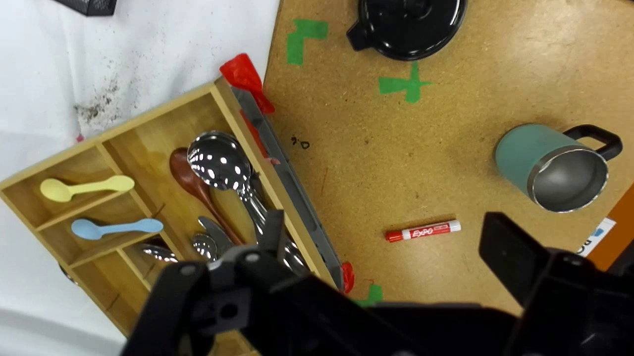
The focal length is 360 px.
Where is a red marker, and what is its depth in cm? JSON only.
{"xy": [423, 231], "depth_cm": 59.4}
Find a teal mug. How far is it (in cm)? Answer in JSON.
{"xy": [528, 153], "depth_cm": 47.2}
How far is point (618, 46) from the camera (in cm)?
48.3
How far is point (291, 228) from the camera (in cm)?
42.8
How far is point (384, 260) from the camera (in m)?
0.638
